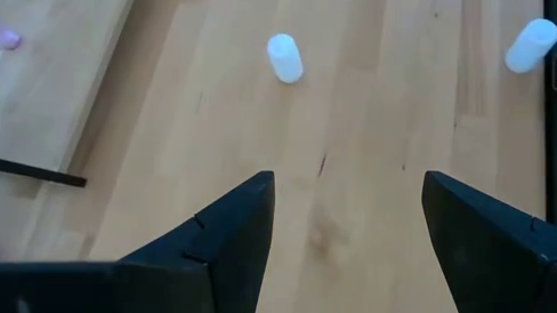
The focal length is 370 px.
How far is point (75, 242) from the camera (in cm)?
41.6
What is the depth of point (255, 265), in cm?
8.7
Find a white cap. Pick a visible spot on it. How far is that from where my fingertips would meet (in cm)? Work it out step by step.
Where the fingertips would meet: at (348, 192), depth ≈ 11.0 cm
White cap: at (537, 39), depth ≈ 37.3 cm
Forward = object depth − fingertip depth = 37.3 − 11.0 = 26.3 cm
Right of the fingertips ≈ 21.7 cm
Down from the fingertips ≈ -10.9 cm
Distance = √(forward² + right² + down²) = √(26.3² + 21.7² + (-10.9)²) = 35.8 cm
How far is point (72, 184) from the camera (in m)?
0.421
